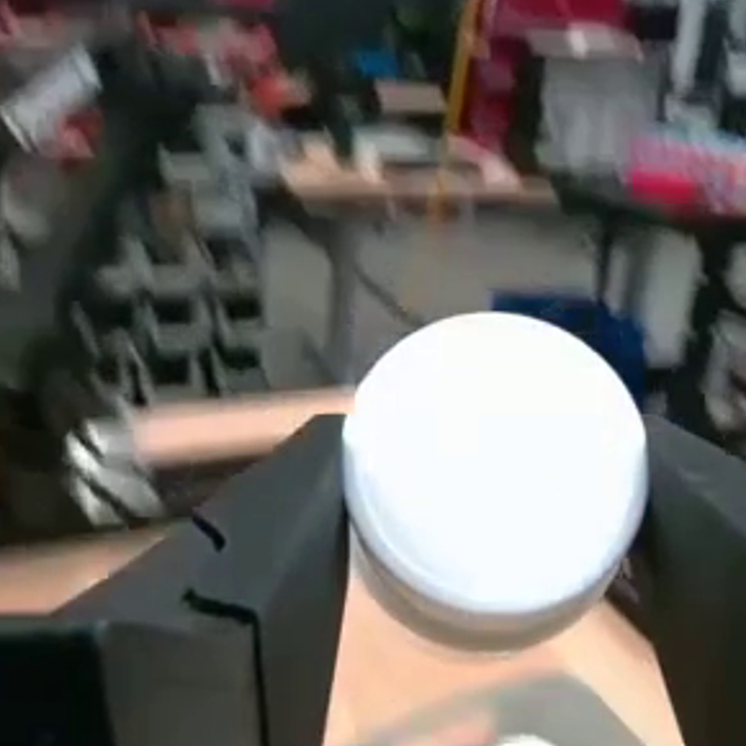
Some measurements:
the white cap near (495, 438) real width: 3.3 cm.
